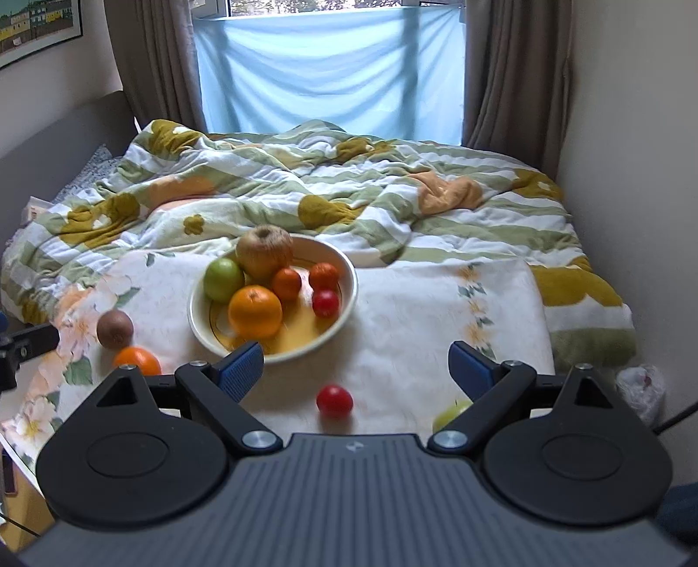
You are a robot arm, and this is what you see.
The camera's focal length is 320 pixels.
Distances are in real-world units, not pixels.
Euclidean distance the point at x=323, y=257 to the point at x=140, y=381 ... 344 millimeters
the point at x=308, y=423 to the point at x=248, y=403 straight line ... 64 millimeters
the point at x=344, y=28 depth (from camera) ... 1145 millimeters
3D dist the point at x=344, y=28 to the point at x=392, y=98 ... 408 millimeters
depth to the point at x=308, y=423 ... 272 millimeters
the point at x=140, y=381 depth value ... 72 millimeters
